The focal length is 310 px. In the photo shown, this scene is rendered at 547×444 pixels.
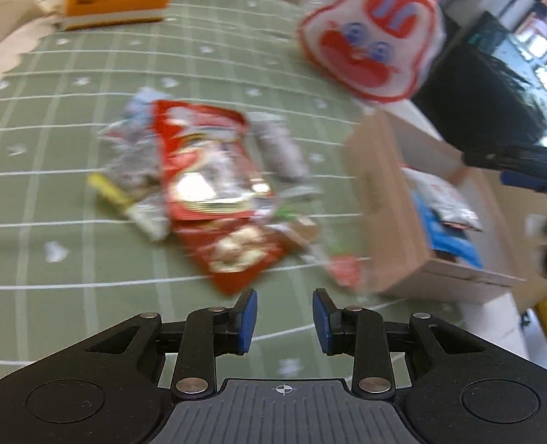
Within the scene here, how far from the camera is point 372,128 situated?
324mm

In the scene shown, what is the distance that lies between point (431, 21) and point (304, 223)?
0.376 meters

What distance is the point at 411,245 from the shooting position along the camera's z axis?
0.234 m

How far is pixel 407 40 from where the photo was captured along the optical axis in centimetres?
37.4

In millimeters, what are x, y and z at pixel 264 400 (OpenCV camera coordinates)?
(-2, 37, 57)

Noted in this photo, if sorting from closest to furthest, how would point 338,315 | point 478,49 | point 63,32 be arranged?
point 338,315 → point 63,32 → point 478,49

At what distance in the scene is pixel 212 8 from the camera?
44.8cm

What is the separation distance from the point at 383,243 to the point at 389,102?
0.982 feet

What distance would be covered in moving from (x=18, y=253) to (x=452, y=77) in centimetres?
251.0

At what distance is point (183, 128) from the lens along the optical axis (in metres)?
0.237

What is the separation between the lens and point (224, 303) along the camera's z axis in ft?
0.671

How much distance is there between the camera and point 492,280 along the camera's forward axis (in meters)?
0.257

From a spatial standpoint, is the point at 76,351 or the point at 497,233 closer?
the point at 76,351

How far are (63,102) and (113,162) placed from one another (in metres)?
0.113

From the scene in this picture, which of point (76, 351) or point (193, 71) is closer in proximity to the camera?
point (76, 351)

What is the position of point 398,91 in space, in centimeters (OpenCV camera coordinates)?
(19.7, -20.8, 43.5)

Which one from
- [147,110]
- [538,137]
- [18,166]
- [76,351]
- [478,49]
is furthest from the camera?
[478,49]

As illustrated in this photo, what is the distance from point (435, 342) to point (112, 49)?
0.415 m

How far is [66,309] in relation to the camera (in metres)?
0.157

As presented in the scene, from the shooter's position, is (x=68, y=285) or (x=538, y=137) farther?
(x=538, y=137)

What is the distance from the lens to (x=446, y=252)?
275 mm

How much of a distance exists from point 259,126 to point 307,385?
28.9 cm

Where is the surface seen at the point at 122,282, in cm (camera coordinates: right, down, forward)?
(-9.8, 3.9, 18.3)
